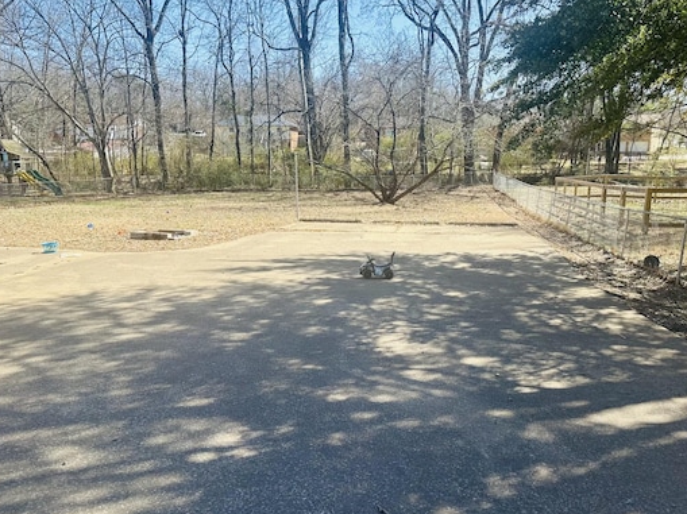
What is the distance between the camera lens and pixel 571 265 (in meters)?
10.1

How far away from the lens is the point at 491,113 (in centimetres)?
2970

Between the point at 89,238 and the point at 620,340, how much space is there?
1221 cm

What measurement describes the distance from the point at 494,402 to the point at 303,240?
9.61 meters

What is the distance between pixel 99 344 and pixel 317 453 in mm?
3130

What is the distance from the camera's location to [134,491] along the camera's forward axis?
2.84 m

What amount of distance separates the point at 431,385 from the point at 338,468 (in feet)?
4.98

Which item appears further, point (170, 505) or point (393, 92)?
point (393, 92)

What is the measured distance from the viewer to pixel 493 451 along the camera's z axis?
328 centimetres

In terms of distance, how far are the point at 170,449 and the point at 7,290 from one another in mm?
5892

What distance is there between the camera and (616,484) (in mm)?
2907

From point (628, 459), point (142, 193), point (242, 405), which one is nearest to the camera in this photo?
point (628, 459)

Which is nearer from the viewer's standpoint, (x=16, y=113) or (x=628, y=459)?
(x=628, y=459)

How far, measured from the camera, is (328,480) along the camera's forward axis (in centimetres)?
295

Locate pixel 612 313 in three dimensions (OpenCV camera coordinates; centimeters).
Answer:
(328, 69, 665)

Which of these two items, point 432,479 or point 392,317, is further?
point 392,317

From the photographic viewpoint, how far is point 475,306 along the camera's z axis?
23.0 feet

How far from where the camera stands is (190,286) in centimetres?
810

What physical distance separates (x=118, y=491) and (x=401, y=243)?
10730 mm

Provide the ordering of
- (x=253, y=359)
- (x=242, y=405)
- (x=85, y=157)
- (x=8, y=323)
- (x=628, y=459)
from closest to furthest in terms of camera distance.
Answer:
(x=628, y=459) < (x=242, y=405) < (x=253, y=359) < (x=8, y=323) < (x=85, y=157)

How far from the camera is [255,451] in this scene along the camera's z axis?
327cm

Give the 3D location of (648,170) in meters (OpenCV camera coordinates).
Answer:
(22.43, -6.33, 40.36)

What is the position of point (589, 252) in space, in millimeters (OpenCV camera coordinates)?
(5222, -81, 11624)
